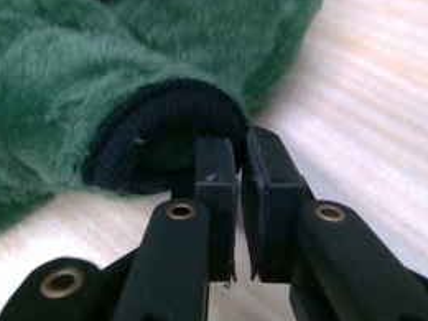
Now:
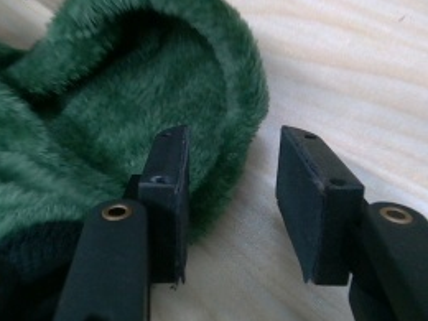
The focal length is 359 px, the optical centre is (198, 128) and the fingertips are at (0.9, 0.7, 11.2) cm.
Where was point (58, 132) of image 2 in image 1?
[119, 18]
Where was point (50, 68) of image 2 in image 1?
out of view
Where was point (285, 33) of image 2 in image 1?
out of view
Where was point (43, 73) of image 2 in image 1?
out of view
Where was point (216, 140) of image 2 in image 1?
[267, 38]
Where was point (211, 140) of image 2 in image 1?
[261, 38]
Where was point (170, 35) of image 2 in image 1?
out of view
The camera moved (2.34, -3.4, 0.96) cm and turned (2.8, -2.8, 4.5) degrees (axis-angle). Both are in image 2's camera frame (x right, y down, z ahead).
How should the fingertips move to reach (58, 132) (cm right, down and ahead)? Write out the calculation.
Same point in image 1: (119, 18)
Lens distortion: small
Corrected for the turn = (119, 18) rotated by (-2.8, 2.8, -4.5) degrees = (131, 44)
Parallax in y = 44 - 132 = -88 px
Pixels from centre = 44 - 128 = -84 px
Depth = (focal length × move down - pixels from centre × move ahead) / parallax = (359 × (-3.4) - (-84) × 0.96) / (-88) = (-1220.6 - (-80.64)) / (-88) = -1139.96 / (-88) = 13.0 cm
Right of the camera = (x - centre x) × depth / focal length = (58 - 198) × 13.0 / 359 = -5.1 cm
Down from the camera = (y - centre y) × depth / focal length = (132 - 128) × 13.0 / 359 = 0.1 cm
Offset = (right, down, depth) - fingertips = (-5.1, 0.1, 13.0) - (0.9, 0.7, 11.2) = (-6.0, -0.6, 1.8) cm
Would the fingertips close on that exact spot? no
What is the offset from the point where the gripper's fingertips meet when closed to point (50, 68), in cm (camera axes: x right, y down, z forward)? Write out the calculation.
Same point in image 1: out of view, so can't triangulate
Depth by eye ≈ 14.1 cm
Right of the camera = (x - centre x) × depth / focal length = (50 - 198) × 14.1 / 359 = -5.8 cm
Down from the camera = (y - centre y) × depth / focal length = (68 - 128) × 14.1 / 359 = -2.4 cm
Offset = (right, down, depth) - fingertips = (-5.8, -2.4, 14.1) - (0.9, 0.7, 11.2) = (-6.7, -3.1, 2.9) cm
Would the fingertips close on that exact spot? no
